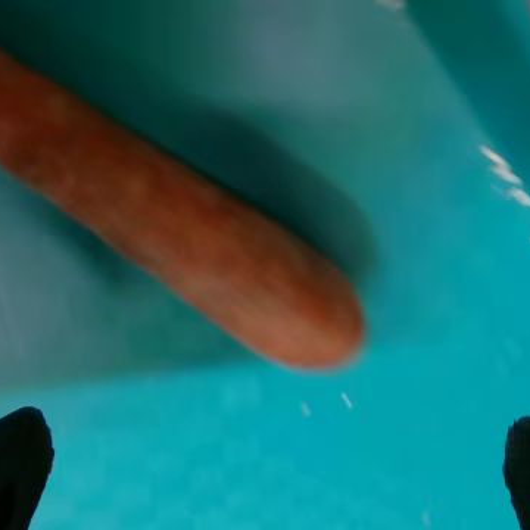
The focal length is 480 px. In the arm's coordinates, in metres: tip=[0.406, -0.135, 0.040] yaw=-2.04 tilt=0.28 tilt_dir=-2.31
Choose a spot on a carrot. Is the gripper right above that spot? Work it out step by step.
Carrot: at (243, 271)
Spot straight below the gripper: (234, 314)
Error right in the image: about -0.002 m
Error up in the image: about 0.028 m
Image right, in the arm's axes = (cos(yaw), sin(yaw)) = (cos(-2.04), sin(-2.04)) = (-0.452, -0.892)
Image up, in the arm's axes = (-sin(yaw), cos(yaw)) = (0.892, -0.452)
Move = error right * image right + error up * image up = -0.002 * (-0.452, -0.892) + 0.028 * (0.892, -0.452) = (0.026, -0.011) m
Goal = tip + move = (0.406, -0.135) + (0.026, -0.011) = (0.432, -0.146) m
Distance to move = sqrt(0.026^2 + (-0.011)^2) = 0.028 m
Lined up (within 0.02 m)? 0.028 >= 0.02, so no
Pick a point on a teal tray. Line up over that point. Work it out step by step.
Teal tray: at (382, 115)
Spot straight below the gripper: (234, 314)
Error right in the image: about 0.036 m
Error up in the image: about 0.052 m
Image right, in the arm's axes = (cos(yaw), sin(yaw)) = (cos(-2.04), sin(-2.04)) = (-0.452, -0.892)
Image up, in the arm's axes = (-sin(yaw), cos(yaw)) = (0.892, -0.452)
Move = error right * image right + error up * image up = 0.036 * (-0.452, -0.892) + 0.052 * (0.892, -0.452) = (0.030, -0.056) m
Goal = tip + move = (0.406, -0.135) + (0.030, -0.056) = (0.436, -0.191) m
Distance to move = sqrt(0.030^2 + (-0.056)^2) = 0.064 m
Lined up to begin with (within 0.02 m)? 0.064 >= 0.02, so no
